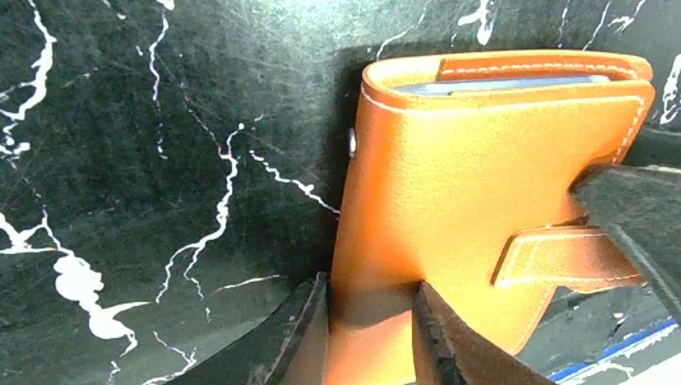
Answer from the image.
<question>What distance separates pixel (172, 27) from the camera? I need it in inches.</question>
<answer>~4 inches</answer>
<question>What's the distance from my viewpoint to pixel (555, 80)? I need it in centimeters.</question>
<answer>~12 centimeters</answer>
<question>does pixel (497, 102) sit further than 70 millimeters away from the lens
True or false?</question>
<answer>true</answer>
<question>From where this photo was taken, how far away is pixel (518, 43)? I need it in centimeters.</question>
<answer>~13 centimeters</answer>
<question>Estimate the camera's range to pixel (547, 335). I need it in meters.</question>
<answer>~0.24 meters</answer>
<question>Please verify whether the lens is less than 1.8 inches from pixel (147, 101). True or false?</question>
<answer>false</answer>
